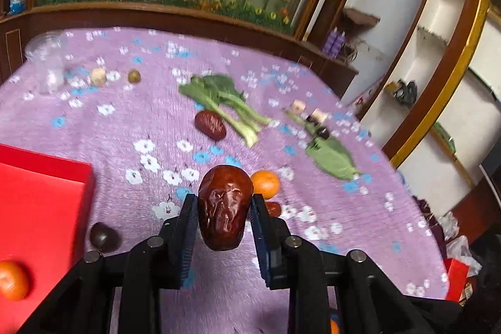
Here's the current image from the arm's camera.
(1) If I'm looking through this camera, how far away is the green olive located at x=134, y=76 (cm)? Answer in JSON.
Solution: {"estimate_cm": 34.5}
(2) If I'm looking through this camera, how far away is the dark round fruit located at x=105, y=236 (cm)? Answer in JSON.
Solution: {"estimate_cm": 14.9}
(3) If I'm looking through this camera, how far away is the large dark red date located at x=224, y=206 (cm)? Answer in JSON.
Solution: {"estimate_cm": 10.7}
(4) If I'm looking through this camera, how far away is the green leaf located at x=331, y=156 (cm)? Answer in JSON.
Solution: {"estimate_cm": 35.1}
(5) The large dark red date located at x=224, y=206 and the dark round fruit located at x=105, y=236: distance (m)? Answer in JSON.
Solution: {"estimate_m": 0.118}
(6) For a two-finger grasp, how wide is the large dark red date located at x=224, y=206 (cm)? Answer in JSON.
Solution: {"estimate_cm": 2.7}
